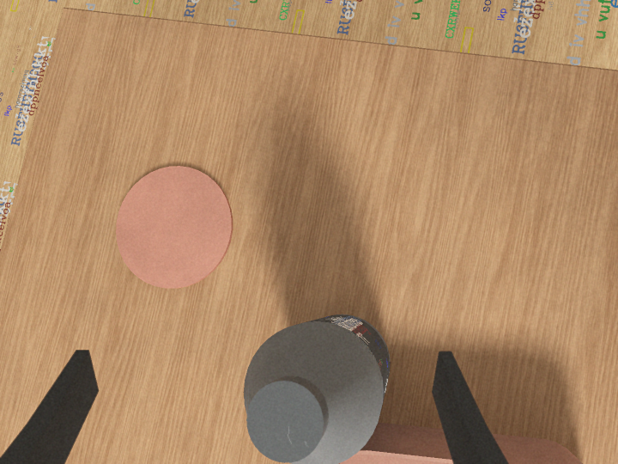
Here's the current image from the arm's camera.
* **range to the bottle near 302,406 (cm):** 19.7
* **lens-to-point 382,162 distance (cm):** 38.9
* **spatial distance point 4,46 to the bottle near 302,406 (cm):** 157.0
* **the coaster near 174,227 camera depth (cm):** 40.9
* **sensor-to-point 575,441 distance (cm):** 34.3
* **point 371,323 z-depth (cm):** 37.6
